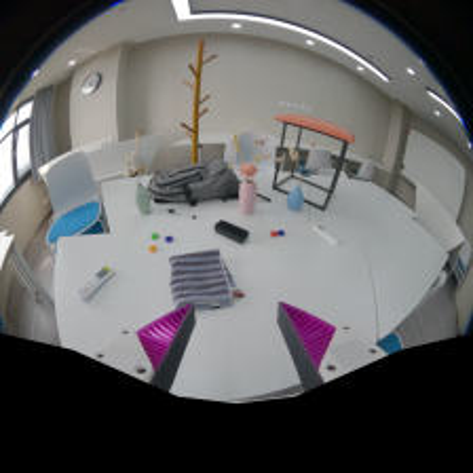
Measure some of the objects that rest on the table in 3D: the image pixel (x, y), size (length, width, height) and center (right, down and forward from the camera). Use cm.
white remote control: [91, 286], [15.4, 6.0, 2.9], [-45.8, 15.9, 44.8] cm
striped cloth: [203, 279], [18.1, 17.6, 3.7], [-10.0, 12.8, 52.2] cm

